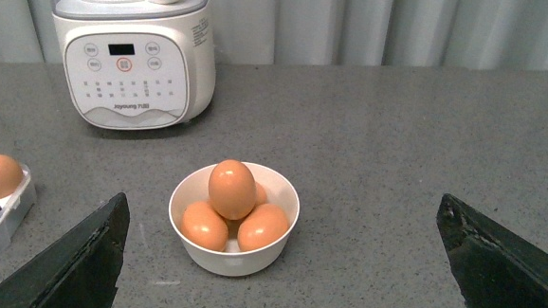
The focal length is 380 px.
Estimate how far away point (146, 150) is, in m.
0.497
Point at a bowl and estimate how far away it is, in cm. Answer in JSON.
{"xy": [230, 262], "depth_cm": 30.9}
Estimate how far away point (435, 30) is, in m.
0.715
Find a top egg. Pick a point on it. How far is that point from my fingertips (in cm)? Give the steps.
Where the fingertips would meet: pixel (275, 203), depth ≈ 10.0 cm
Top egg: pixel (232, 191), depth ≈ 32.3 cm
Forward = object depth − fingertip depth = 32.3 − 10.0 = 22.3 cm
Right of the fingertips ≈ -1.9 cm
Down from the fingertips ≈ 4.0 cm
Distance = √(forward² + right² + down²) = √(22.3² + (-1.9)² + 4.0²) = 22.7 cm
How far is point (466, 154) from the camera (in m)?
0.486
